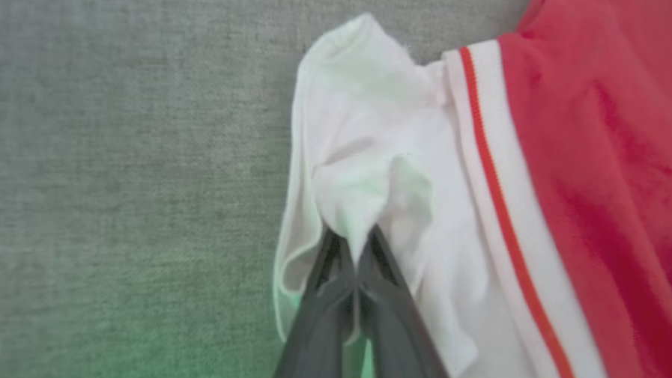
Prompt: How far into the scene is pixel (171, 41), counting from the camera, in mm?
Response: ~99 mm

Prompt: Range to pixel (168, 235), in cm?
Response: ~9.1 cm

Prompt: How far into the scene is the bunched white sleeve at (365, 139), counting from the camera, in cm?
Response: ~10.0 cm

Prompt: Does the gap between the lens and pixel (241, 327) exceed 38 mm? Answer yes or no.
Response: yes

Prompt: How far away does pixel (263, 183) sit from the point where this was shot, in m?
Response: ~0.097 m

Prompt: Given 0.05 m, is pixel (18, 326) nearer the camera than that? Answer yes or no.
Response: no

